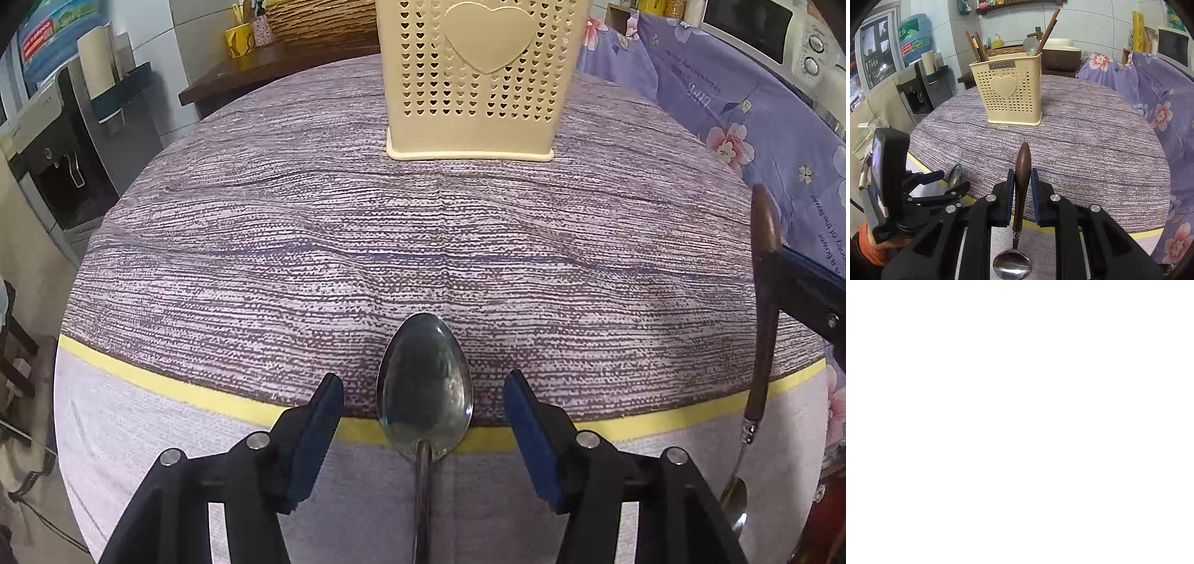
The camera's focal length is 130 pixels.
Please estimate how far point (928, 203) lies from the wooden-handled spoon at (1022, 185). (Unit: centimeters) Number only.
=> 11.0
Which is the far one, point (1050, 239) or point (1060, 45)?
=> point (1060, 45)
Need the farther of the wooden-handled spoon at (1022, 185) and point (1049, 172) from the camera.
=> point (1049, 172)
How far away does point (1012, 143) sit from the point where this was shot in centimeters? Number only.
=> 26.6
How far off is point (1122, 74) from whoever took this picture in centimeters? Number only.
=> 50.4
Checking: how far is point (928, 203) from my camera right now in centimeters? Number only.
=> 10.8
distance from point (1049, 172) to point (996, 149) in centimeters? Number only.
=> 11.4
